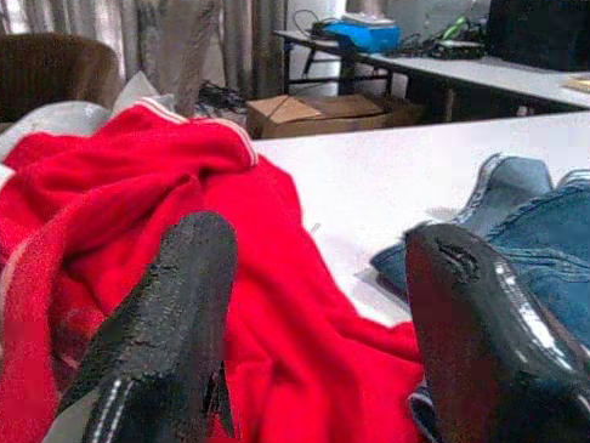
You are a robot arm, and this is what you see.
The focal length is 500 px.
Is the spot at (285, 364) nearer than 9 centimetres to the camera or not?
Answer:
no
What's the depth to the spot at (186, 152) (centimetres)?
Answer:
34.1 centimetres from the camera.
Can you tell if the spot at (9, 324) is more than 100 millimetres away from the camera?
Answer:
yes
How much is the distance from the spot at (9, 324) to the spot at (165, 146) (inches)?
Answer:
Close to 7.0 inches.
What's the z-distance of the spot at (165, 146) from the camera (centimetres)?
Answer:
Around 33.4 centimetres.
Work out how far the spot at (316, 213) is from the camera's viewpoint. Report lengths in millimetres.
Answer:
I'd estimate 454 millimetres.
